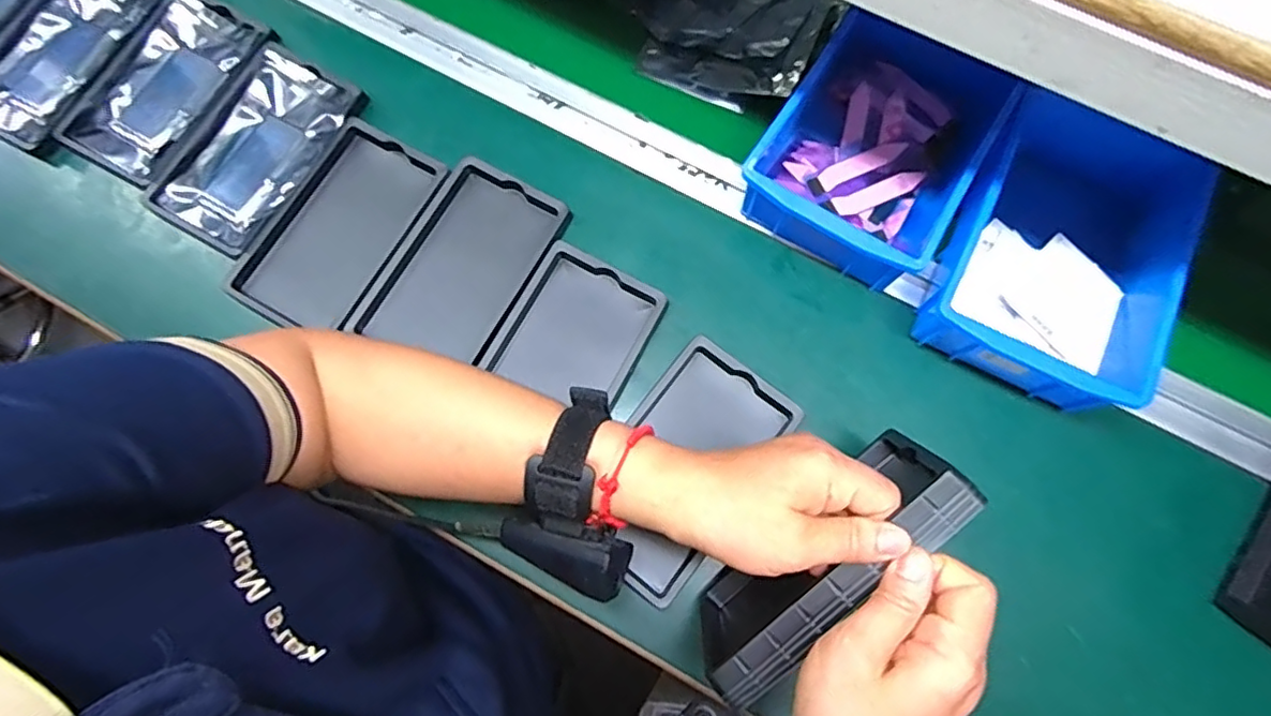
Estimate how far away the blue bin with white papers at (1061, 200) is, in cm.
43.9
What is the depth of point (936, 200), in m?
0.43
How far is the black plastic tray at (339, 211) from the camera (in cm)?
47.4
